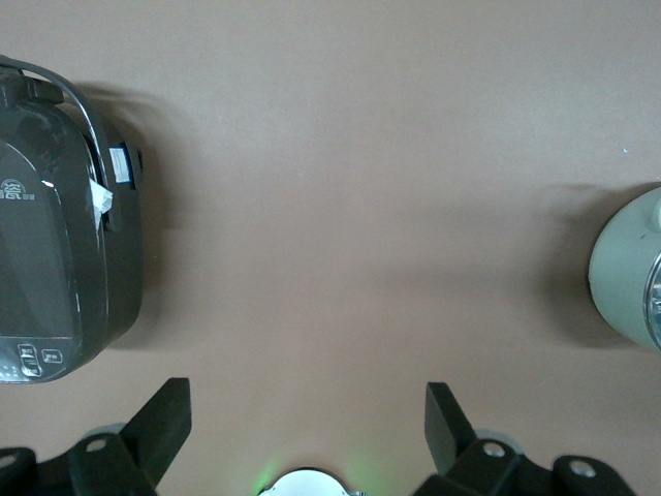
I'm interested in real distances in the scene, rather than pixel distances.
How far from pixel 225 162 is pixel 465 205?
0.366 m

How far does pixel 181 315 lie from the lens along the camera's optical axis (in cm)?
65.6

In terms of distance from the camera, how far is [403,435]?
2.283ft

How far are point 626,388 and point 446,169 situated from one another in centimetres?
48.0

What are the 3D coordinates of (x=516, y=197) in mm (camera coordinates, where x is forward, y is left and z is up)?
(599, -275, 82)

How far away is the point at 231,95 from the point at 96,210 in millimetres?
248

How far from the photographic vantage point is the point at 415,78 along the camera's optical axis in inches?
22.24

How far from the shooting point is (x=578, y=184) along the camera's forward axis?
0.591 m

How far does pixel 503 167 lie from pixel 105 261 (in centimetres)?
55.5

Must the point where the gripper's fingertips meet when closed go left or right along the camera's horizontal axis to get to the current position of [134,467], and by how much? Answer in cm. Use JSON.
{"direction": "left", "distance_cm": 3.5}

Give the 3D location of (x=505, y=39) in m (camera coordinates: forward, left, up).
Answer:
(0.550, -0.238, 0.295)

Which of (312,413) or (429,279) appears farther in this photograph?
(312,413)

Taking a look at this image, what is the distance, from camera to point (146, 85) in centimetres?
57.6

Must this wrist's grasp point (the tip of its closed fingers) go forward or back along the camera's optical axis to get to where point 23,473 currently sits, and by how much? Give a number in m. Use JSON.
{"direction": "back", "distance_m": 0.070}

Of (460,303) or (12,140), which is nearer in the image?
(12,140)

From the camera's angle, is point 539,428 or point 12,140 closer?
point 12,140

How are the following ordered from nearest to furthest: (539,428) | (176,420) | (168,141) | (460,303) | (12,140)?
(176,420) → (12,140) → (168,141) → (460,303) → (539,428)

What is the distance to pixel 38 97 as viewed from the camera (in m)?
0.452

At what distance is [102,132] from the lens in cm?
46.5

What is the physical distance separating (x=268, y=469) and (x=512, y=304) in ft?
1.698

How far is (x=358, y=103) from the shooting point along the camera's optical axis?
574mm

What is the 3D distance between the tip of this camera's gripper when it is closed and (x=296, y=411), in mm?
572

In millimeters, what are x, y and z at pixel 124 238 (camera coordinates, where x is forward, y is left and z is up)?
(522, 274, 19)

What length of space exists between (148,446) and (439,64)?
0.584m

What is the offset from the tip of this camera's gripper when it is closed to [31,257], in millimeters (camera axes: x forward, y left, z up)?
(273, 323, 56)

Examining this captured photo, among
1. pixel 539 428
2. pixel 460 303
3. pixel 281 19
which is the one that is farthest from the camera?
pixel 539 428

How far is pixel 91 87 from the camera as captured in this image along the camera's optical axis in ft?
1.896
